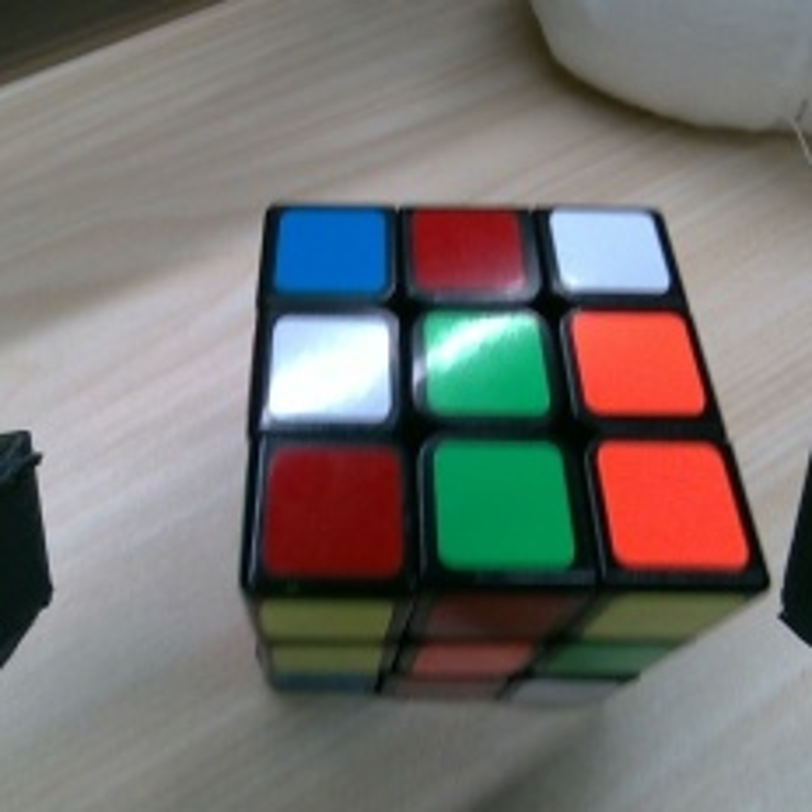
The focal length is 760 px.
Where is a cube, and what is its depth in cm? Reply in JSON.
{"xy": [502, 544], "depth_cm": 8.0}
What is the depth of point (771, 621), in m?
0.134
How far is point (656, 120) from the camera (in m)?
0.204
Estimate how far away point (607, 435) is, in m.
0.087
